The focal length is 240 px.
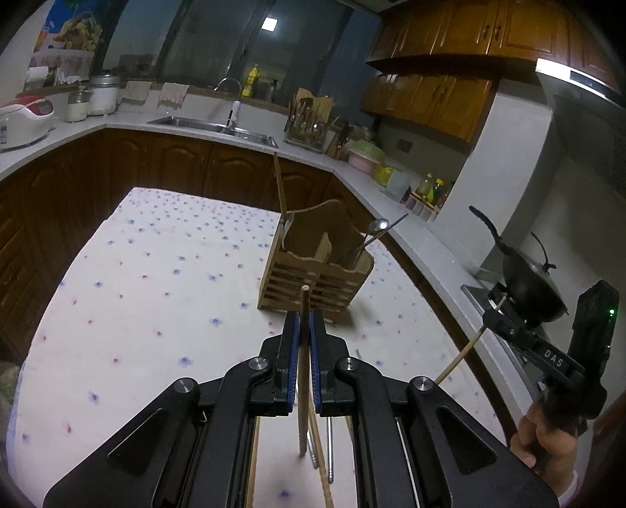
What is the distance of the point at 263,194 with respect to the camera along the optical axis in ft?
4.547

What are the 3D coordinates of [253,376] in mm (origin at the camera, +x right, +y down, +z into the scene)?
(-15, 38, 69)

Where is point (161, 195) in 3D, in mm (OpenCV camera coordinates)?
(-372, -165, 550)

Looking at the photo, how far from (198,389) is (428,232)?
3.627 ft

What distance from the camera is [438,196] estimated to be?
1.192m

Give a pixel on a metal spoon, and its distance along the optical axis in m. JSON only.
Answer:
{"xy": [376, 229], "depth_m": 0.377}

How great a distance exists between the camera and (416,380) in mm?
62

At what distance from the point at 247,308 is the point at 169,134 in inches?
46.45

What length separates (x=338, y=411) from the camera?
0.201 feet

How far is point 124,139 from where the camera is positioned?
96.6 cm

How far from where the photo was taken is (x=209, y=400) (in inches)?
2.39

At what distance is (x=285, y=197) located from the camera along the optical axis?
1.425 m

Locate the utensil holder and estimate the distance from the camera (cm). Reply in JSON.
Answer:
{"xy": [317, 266], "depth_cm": 33.9}

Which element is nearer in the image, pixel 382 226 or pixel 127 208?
pixel 382 226

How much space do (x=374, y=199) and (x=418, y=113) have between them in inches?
24.75

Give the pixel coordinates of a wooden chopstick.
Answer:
[303, 352]

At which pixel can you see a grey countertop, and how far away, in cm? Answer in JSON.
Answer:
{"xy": [196, 133], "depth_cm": 108.0}

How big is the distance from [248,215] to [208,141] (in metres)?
0.805

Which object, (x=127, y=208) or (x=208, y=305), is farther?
(x=127, y=208)

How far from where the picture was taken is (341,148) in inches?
65.80

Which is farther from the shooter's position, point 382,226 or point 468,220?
point 468,220
